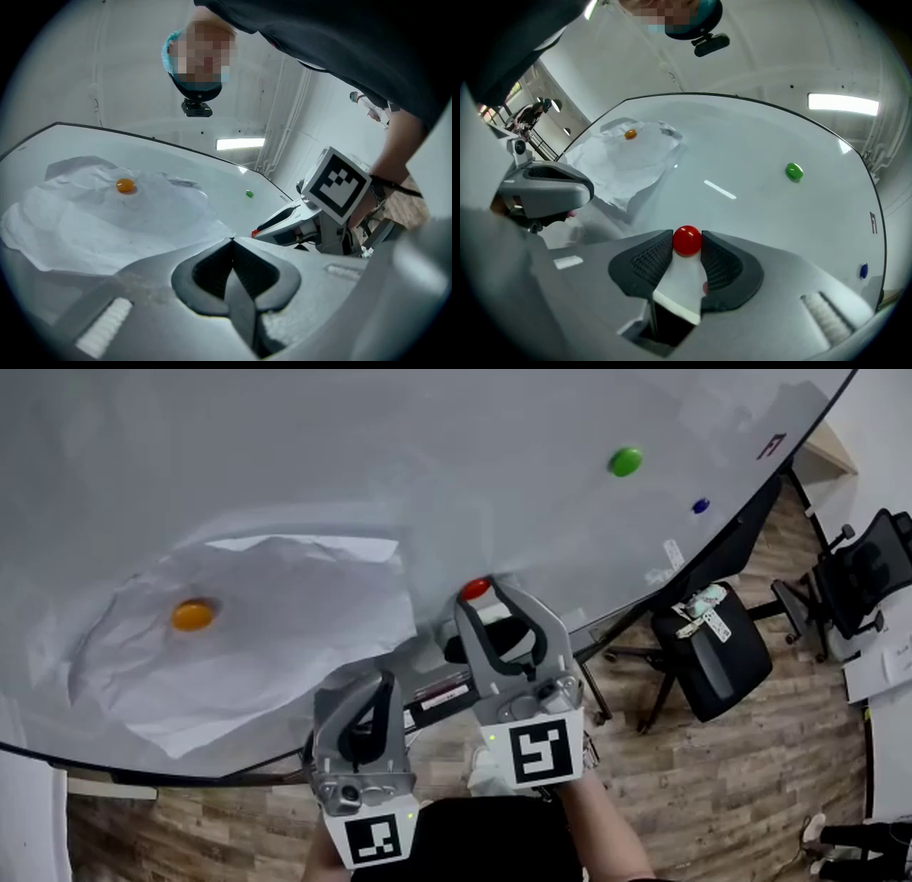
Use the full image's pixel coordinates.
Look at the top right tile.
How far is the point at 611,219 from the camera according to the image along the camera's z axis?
124mm

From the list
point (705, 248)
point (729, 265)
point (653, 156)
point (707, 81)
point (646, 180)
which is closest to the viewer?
point (729, 265)

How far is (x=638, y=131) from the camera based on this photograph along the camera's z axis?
233 millimetres

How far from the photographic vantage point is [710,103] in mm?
281

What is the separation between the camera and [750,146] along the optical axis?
0.167m

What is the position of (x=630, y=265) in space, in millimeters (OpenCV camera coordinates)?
(-30, 46, 43)

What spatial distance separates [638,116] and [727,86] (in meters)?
2.282

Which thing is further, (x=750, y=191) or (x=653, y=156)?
(x=653, y=156)

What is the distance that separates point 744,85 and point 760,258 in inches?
98.33

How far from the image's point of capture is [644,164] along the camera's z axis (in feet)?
0.547

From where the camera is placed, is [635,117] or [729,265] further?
[635,117]

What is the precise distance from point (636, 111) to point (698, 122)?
0.269 metres

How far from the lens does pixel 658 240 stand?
7.8 centimetres

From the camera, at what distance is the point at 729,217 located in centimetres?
11.2

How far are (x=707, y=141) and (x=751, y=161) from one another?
83 mm

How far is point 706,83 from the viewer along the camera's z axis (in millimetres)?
1741

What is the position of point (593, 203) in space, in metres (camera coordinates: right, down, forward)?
(-0.154, 0.042, 0.139)
